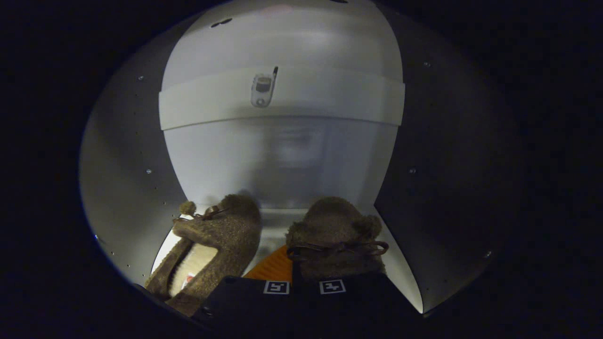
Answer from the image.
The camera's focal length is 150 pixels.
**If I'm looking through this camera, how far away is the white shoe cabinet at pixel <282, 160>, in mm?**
185 mm

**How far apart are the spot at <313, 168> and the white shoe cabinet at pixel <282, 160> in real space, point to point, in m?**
0.041 m

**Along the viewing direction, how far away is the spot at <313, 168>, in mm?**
194 mm

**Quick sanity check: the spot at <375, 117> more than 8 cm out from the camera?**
Yep

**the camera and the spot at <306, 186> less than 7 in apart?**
Nope

